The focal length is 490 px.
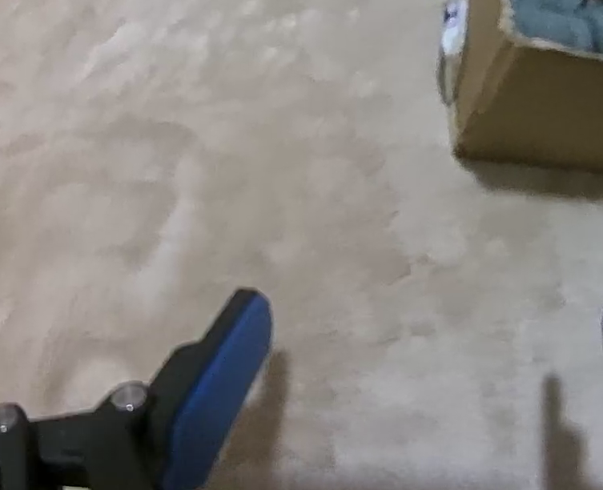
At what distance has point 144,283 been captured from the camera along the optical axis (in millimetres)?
174

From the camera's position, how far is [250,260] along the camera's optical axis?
0.172 m

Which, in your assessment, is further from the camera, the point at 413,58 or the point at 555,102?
the point at 413,58

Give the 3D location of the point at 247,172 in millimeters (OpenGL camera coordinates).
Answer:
(-21, 27, -189)

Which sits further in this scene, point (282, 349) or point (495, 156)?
point (495, 156)

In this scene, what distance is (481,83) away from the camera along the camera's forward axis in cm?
15.0

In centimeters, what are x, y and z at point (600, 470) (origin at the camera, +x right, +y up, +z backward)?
(9.3, -8.2, -13.2)

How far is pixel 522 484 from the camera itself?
0.442 feet

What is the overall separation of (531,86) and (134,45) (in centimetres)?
19.8

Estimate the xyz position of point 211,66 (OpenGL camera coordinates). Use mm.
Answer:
(-46, 82, -221)

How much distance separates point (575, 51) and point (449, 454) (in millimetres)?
132

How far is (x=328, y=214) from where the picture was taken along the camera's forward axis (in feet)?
0.582

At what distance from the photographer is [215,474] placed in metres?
0.146

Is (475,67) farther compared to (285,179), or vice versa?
(285,179)

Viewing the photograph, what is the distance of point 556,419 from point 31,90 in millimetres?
278

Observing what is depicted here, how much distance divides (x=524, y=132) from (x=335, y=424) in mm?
122

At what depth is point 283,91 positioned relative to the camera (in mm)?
209

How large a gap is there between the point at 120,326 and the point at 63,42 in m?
0.175

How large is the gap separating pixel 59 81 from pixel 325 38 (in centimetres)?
14.3

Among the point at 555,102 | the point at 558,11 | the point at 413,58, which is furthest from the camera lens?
the point at 413,58

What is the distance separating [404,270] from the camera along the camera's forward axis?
0.546 feet

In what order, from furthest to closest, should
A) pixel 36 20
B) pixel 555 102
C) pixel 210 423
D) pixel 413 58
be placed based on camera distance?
pixel 36 20
pixel 413 58
pixel 555 102
pixel 210 423

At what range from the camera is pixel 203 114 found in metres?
0.205
